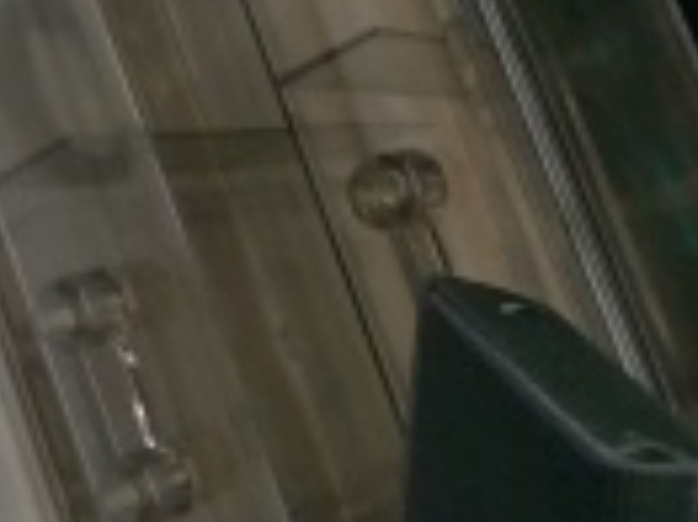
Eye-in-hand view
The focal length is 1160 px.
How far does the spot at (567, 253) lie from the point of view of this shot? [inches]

6.5

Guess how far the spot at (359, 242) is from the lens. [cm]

17.2

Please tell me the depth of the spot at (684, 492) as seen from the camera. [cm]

7.5

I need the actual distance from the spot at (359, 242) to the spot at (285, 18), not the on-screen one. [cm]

3.6

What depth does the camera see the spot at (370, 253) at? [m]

0.172

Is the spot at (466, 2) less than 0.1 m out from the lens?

no

